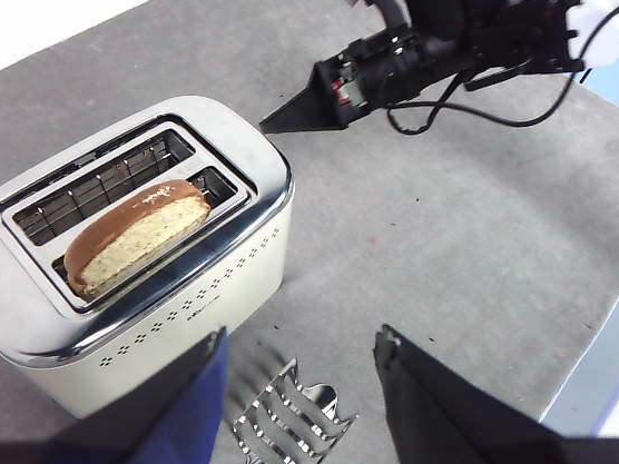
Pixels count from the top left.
(1) What's the z-distance of the bread located at (137, 235) from the camera?
[A] 216 millimeters
[B] 327 millimeters
Solution: B
(2) From the camera, how far is point (232, 149)?
[A] 638 millimeters
[B] 422 millimeters
[C] 279 millimeters
[D] 966 millimeters
Solution: B
(3) Which sits closer to the camera, point (410, 32) or point (446, 293), in this frame?
[A] point (410, 32)
[B] point (446, 293)
Solution: A
(4) Estimate how far from the lens point (198, 129) is.
[A] 274 millimeters
[B] 432 millimeters
Solution: B
(5) How far apart, point to point, are point (534, 270) and the rack located at (286, 430)?
[A] 632 millimeters
[B] 343 millimeters
Solution: B
(6) Can you tell if point (534, 270) is closer to the camera than the rack located at (286, 430)?
[A] Yes
[B] No
Solution: B
